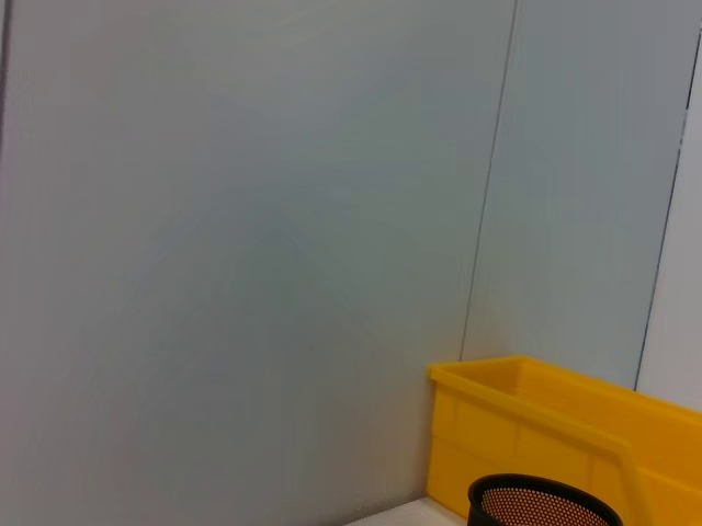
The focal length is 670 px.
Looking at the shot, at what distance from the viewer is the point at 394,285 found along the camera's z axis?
0.54 metres

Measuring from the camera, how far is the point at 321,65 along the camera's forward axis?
17.69 inches

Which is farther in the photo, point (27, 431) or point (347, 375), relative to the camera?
point (347, 375)

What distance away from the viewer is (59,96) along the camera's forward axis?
34.3cm

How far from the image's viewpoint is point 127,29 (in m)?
0.36

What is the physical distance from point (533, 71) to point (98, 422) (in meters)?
0.47

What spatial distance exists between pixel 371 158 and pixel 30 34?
0.24 meters

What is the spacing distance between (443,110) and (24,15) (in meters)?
0.32

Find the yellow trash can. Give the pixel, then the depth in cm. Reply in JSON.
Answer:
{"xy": [548, 433], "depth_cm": 49.3}

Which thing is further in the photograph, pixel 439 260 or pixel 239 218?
pixel 439 260

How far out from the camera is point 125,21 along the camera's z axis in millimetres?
359

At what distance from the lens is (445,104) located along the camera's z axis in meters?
0.54

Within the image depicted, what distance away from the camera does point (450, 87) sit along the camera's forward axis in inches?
21.27

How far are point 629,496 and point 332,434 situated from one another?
8.29 inches

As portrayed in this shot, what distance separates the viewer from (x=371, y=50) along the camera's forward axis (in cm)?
47.7

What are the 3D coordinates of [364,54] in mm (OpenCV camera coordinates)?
(15, -150, 473)

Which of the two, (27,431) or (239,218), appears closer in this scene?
(27,431)

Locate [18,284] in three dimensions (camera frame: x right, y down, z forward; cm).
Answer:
(-16.7, 1.0, 34.6)
